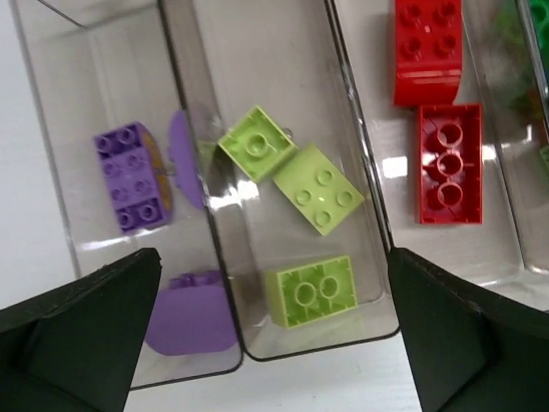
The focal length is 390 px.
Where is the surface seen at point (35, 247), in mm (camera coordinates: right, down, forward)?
(-166, 29, 275)

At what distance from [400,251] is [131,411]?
0.227m

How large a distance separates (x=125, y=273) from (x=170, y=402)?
17.6cm

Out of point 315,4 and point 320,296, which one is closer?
point 320,296

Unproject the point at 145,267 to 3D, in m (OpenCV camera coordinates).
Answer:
(-0.046, 0.022, 0.141)

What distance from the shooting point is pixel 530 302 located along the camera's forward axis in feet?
0.699

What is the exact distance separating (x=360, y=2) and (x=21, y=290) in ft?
0.970

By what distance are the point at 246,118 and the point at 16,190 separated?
0.585ft

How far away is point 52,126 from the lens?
272 millimetres

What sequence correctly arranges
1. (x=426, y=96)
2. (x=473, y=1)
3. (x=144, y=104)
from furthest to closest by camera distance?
(x=144, y=104), (x=473, y=1), (x=426, y=96)

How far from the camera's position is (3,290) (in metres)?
0.280

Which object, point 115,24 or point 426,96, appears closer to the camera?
point 426,96

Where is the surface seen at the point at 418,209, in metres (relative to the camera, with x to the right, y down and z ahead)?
(0.077, 0.002, 0.208)

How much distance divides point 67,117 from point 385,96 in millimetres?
210

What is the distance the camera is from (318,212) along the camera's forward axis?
21.6cm

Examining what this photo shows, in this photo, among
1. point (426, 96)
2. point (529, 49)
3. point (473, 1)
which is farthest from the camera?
point (473, 1)

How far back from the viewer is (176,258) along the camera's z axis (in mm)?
256

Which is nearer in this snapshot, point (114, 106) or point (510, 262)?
point (510, 262)

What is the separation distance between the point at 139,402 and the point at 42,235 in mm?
133

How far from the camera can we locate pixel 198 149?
0.191 meters

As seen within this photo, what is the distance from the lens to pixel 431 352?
105 millimetres

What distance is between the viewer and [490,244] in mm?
222

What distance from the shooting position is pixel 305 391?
0.243 meters
